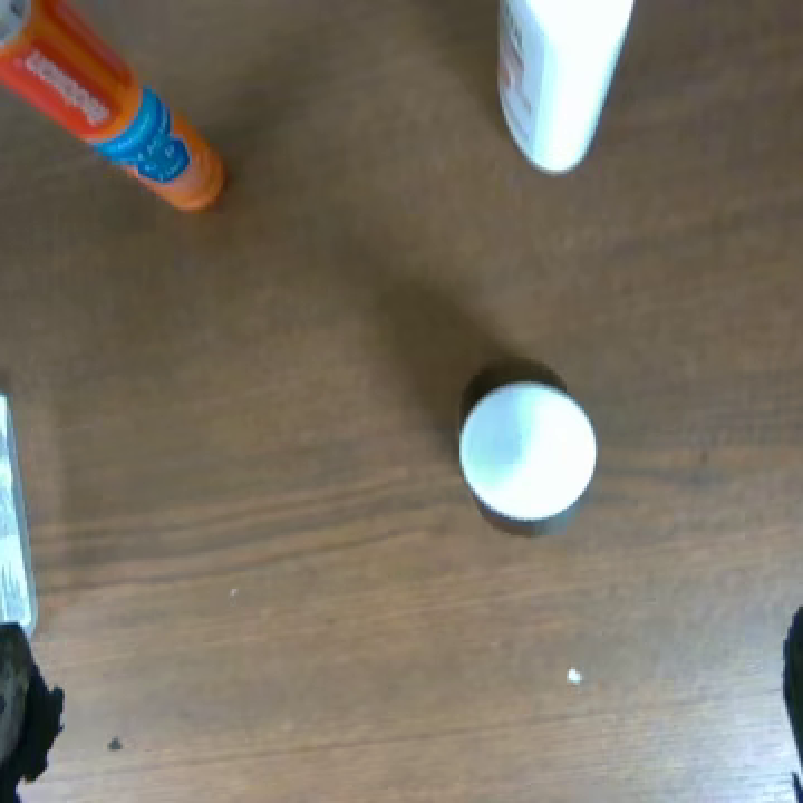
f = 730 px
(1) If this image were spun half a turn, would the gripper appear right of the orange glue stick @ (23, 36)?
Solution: No.
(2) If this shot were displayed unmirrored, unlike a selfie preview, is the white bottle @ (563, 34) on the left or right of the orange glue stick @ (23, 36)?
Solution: Right.
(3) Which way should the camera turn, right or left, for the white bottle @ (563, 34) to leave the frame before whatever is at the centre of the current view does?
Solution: Left.
